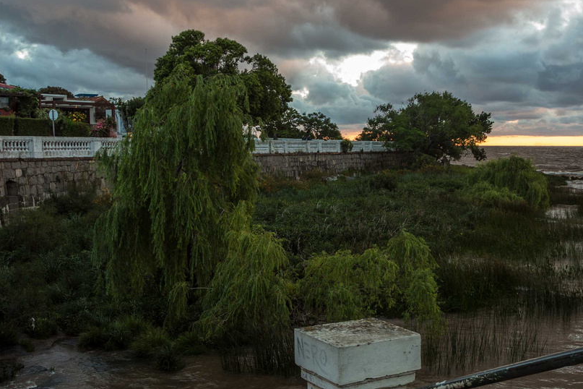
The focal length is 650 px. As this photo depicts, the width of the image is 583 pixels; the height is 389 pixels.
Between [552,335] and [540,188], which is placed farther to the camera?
[540,188]

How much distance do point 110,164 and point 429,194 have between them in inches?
689

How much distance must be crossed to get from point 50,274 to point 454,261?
816 cm

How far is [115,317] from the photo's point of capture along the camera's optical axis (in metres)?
10.9

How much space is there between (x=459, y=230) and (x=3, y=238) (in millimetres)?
11500

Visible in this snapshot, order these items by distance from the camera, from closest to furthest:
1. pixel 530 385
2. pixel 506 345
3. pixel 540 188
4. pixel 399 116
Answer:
pixel 530 385, pixel 506 345, pixel 540 188, pixel 399 116

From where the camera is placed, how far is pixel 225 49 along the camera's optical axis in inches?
1811

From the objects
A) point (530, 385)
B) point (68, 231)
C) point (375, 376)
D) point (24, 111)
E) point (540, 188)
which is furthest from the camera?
point (24, 111)

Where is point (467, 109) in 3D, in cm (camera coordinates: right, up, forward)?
(1576, 759, 5742)

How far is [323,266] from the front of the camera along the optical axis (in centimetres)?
904

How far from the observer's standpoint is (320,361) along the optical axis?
227 cm

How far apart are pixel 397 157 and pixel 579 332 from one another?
43.0 m

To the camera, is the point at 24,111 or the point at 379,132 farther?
the point at 379,132

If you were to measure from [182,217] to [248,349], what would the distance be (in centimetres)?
220

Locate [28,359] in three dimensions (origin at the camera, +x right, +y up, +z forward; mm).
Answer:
(-3633, -2328, 9563)

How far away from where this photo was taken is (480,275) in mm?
12646

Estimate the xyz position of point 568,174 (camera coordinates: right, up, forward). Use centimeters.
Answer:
(2866, 210, 6482)

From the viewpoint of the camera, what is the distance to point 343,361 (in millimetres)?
2156

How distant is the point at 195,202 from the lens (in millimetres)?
9951

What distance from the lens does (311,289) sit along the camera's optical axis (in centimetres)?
906

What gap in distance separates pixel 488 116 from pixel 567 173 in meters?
15.9

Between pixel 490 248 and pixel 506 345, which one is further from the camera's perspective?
pixel 490 248

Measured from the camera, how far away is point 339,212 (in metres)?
17.9
